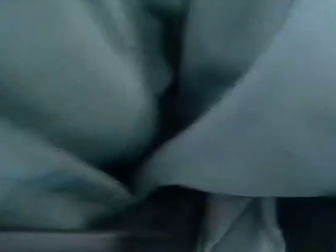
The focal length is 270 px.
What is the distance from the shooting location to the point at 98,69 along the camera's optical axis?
0.224ft

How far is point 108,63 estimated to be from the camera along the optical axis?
0.226ft

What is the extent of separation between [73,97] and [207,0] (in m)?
0.043

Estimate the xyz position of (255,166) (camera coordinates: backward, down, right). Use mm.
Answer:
(-67, 11, 23)

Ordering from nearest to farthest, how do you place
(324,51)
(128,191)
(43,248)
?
(43,248) < (324,51) < (128,191)

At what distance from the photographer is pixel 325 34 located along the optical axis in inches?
2.23

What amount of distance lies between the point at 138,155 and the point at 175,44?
0.035 m

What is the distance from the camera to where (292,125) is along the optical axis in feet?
0.204

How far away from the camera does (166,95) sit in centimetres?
8.6

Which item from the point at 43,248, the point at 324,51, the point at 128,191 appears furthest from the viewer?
the point at 128,191

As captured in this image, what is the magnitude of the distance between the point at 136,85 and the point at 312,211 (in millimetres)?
58

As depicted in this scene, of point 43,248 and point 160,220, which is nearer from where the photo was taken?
point 43,248

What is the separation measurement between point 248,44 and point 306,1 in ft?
0.059

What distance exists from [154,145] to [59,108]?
29 mm

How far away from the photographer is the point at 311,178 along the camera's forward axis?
0.210ft

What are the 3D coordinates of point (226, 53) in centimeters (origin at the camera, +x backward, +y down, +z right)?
(-7.5, -2.1, 1.7)

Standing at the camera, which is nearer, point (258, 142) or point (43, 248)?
point (43, 248)

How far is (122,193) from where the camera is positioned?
0.235 feet

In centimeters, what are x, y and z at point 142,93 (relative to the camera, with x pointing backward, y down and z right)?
(-7.6, -0.9, -0.7)

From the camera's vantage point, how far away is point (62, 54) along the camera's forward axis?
0.214 ft

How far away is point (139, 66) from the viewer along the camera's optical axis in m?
0.076

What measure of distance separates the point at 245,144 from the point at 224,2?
0.038 m
